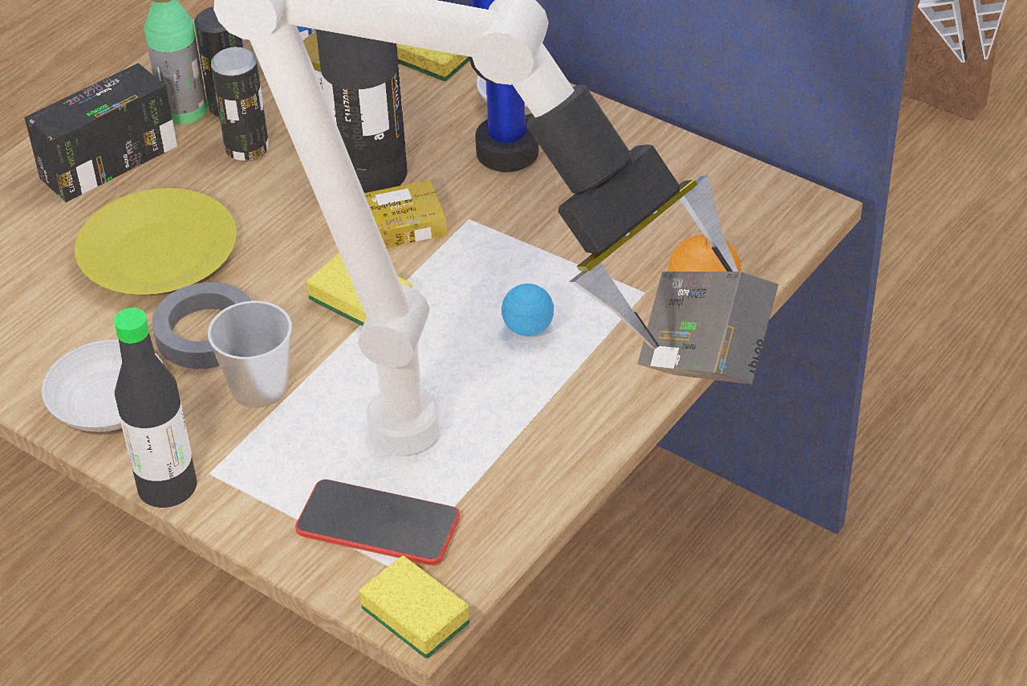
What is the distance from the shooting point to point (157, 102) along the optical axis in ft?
7.686

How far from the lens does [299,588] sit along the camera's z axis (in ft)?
6.256

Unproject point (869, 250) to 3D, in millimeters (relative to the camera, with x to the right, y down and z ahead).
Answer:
(424, -110, 2370)

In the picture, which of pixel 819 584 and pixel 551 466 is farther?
pixel 819 584

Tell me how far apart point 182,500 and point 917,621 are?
1.087 metres

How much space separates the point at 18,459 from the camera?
2871 mm

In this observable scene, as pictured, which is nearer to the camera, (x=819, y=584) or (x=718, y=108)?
(x=718, y=108)

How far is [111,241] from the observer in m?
2.269

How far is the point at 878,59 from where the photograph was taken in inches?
86.19

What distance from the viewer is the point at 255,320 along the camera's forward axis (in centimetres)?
208.7

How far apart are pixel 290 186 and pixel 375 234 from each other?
50.6 cm

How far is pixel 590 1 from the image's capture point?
2.407m

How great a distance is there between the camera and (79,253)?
2.234 meters

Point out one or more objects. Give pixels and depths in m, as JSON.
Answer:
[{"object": "cup", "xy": [253, 351], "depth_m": 2.108}]

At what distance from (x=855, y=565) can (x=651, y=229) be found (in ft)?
2.207

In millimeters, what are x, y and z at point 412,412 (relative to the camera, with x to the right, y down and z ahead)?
(-102, 70, 2004)

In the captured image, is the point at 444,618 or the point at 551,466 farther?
the point at 551,466

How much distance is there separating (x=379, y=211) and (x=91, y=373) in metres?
0.378
